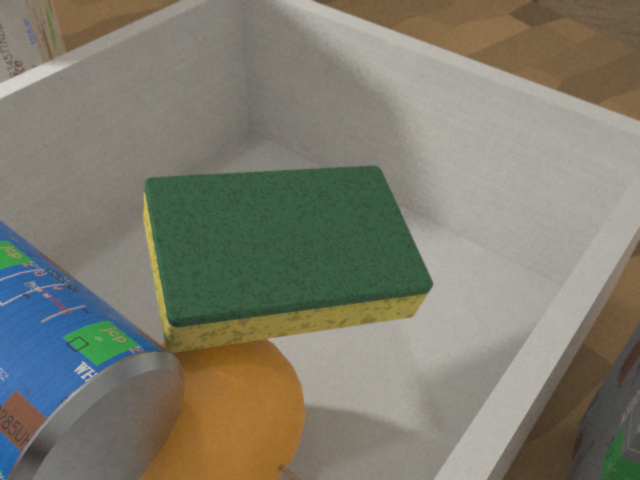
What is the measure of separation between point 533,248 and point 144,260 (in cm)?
24.4

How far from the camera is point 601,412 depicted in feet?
0.966

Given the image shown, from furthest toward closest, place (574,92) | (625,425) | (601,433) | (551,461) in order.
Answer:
(574,92), (551,461), (601,433), (625,425)

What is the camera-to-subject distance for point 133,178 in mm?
432

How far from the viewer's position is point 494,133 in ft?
1.222

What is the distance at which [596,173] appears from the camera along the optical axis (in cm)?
34.7

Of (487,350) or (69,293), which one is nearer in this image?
(69,293)

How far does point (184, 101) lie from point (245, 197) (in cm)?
17.9

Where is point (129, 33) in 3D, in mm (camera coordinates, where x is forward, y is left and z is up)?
(380, 112, 121)

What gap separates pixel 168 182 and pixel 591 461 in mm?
220

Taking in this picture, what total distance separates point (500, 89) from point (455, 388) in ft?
0.540

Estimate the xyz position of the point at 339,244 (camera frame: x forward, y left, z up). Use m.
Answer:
(0.282, -0.009, -0.002)

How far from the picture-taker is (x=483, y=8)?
68.8 centimetres

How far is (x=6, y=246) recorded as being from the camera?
23.2 centimetres

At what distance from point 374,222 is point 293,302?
61 mm

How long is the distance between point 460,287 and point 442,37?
1.091 ft

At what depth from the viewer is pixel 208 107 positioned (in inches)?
18.17

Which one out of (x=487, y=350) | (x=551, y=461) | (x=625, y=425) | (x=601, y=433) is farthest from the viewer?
(x=487, y=350)

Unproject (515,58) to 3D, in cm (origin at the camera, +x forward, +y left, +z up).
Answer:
(61.4, -18.5, 17.2)

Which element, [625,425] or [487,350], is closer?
[625,425]

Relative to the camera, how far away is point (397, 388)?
0.349 meters

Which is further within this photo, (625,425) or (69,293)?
(625,425)

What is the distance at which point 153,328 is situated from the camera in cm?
37.3
